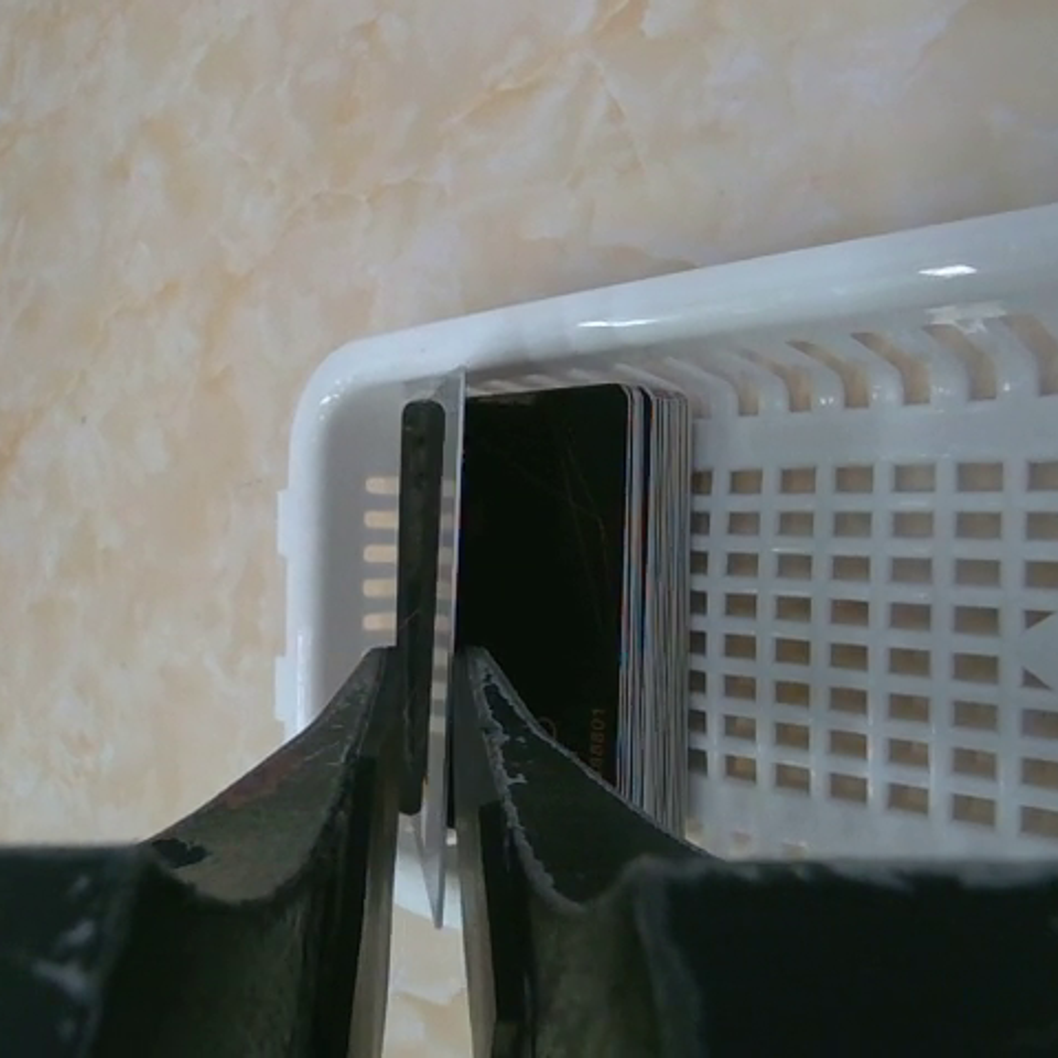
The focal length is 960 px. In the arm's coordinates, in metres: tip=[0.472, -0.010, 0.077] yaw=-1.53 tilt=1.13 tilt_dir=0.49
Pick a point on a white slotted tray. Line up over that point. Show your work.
White slotted tray: at (929, 397)
Going straight down, the gripper lands at: (549, 659)
Offset right in the picture ≈ 0.061 m
Offset up in the picture ≈ 0.043 m
Picture right, in the arm's axes = (cos(yaw), sin(yaw)) = (cos(-1.53), sin(-1.53)) = (0.041, -0.999)
Picture up, in the arm's axes = (-sin(yaw), cos(yaw)) = (0.999, 0.041)
Move = offset right × picture right + offset up × picture up = 0.061 × (0.041, -0.999) + 0.043 × (0.999, 0.041) = (0.045, -0.059) m
Target = tip + move = (0.472, -0.010) + (0.045, -0.059) = (0.517, -0.069) m
Distance to move = √(0.045² + (-0.059)²) = 0.074 m
Lined up already (within 0.02 m)? 0.074 ≥ 0.02, so no
